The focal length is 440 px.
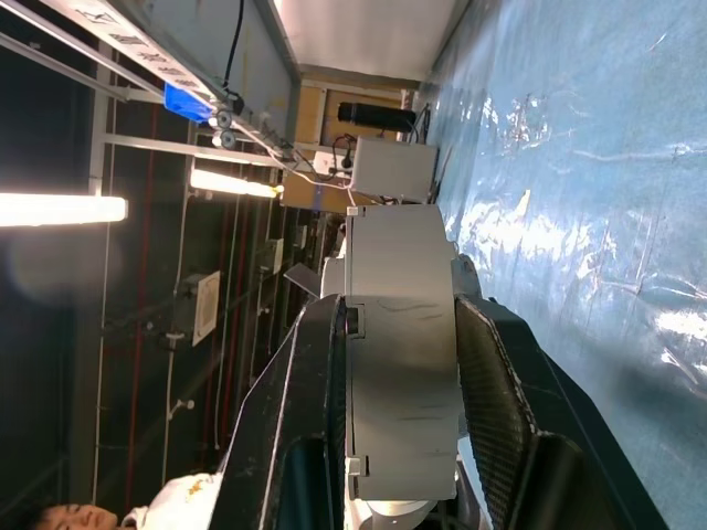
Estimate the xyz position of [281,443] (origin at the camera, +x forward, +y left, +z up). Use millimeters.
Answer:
(60, 9, -24)

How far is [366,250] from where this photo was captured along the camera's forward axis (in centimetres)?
10.3

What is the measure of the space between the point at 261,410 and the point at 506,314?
46 mm

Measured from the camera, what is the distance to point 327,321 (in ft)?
0.263

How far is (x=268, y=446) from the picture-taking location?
0.199 ft

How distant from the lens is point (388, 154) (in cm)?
95.2

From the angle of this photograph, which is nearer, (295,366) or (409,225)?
(295,366)

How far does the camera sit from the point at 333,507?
2.53 inches

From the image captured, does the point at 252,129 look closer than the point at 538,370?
No

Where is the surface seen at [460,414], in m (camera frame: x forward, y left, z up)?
(0.097, -0.025, -0.032)

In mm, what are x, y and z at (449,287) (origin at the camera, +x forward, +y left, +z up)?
(94, -22, -4)

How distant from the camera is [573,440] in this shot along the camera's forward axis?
60mm

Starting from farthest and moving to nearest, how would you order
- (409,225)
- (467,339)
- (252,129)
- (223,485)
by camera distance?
1. (252,129)
2. (409,225)
3. (467,339)
4. (223,485)

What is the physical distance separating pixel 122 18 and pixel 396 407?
50.7 centimetres

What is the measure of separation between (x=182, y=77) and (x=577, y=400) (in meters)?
0.698

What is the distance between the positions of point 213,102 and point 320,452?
797 millimetres

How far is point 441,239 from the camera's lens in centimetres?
10.3

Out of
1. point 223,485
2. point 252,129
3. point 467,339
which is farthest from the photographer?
point 252,129

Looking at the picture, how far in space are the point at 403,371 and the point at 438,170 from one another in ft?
3.049

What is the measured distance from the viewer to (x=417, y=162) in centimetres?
95.8

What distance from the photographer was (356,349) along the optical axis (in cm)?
9.4

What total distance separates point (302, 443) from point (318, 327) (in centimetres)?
2.3
